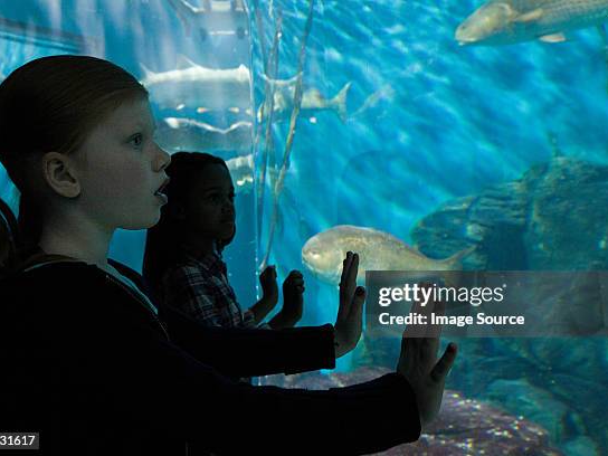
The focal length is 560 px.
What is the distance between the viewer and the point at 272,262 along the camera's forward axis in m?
5.71

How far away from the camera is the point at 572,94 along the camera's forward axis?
805 cm

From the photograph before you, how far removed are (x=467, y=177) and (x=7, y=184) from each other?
7074mm

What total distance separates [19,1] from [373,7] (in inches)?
237

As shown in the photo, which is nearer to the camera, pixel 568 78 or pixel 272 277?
pixel 272 277

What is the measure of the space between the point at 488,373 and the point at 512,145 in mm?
3686

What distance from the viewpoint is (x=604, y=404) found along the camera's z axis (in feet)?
17.4

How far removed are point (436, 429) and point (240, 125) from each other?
8.38 feet

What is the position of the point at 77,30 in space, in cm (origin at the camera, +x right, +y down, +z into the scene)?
(-119, -104, 295)

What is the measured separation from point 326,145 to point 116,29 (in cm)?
262

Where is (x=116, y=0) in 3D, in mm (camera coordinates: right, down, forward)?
(-1126, -1368, 3379)

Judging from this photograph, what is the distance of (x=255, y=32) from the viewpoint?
4.51 meters

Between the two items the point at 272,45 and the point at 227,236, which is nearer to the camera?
the point at 227,236

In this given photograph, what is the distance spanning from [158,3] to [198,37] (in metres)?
0.37

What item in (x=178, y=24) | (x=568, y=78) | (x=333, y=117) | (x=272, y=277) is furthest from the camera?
(x=568, y=78)

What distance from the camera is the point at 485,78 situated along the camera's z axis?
28.0 ft

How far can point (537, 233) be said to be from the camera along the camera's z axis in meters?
6.18

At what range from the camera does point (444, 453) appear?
334cm

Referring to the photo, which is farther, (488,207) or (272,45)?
(488,207)

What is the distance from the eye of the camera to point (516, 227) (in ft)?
20.2

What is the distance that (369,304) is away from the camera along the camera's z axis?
2768mm

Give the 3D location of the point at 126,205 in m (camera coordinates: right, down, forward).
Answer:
(-0.26, -0.03, 0.82)

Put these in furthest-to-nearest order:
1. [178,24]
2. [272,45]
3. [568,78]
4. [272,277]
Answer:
1. [568,78]
2. [272,45]
3. [178,24]
4. [272,277]
